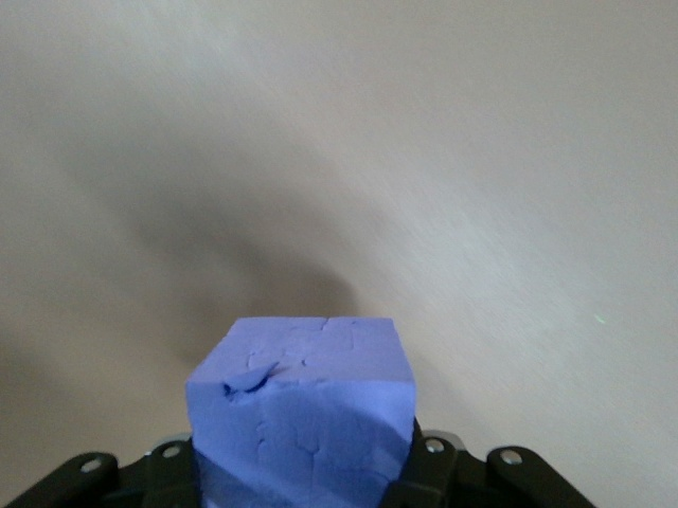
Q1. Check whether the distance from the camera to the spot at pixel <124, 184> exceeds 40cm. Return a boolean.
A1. False

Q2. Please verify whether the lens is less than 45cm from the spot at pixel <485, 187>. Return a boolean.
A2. True

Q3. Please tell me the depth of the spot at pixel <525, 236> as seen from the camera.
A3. About 21.3cm.

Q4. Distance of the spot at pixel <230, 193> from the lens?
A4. About 21.6cm.

